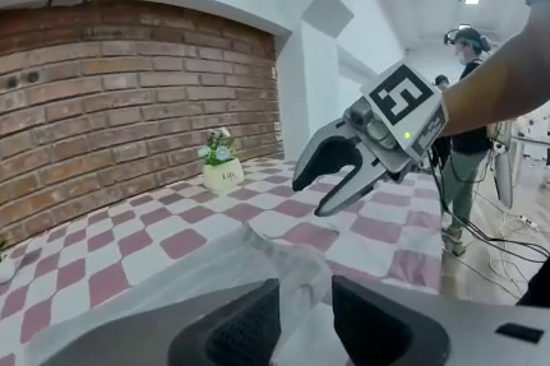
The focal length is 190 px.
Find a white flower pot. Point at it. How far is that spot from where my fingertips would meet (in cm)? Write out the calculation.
Where the fingertips would meet: at (315, 268), depth ≈ 11.0 cm
White flower pot: at (220, 177), depth ≈ 53.7 cm
Forward = object depth - fingertip depth = 53.7 - 11.0 = 42.7 cm
Right of the fingertips ≈ -24.8 cm
Down from the fingertips ≈ -6.1 cm
Straight-line distance = √(forward² + right² + down²) = √(42.7² + (-24.8)² + (-6.1)²) = 49.8 cm
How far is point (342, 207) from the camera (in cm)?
22.3
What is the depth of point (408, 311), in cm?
5.7
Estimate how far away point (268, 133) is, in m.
1.045
